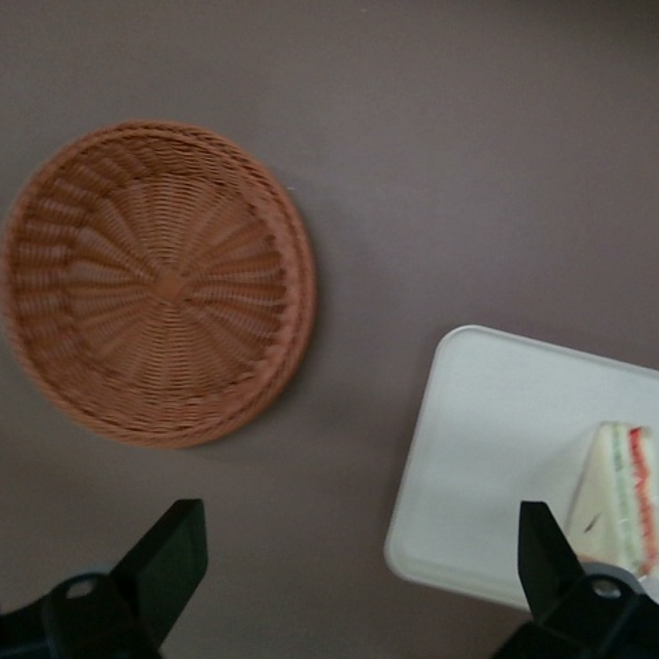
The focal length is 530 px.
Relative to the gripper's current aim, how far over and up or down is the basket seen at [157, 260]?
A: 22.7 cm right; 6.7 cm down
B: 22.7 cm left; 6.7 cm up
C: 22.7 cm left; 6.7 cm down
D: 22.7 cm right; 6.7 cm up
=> B: 22.7 cm left; 6.7 cm up
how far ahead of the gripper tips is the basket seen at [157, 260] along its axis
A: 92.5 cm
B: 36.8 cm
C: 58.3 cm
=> B: 36.8 cm
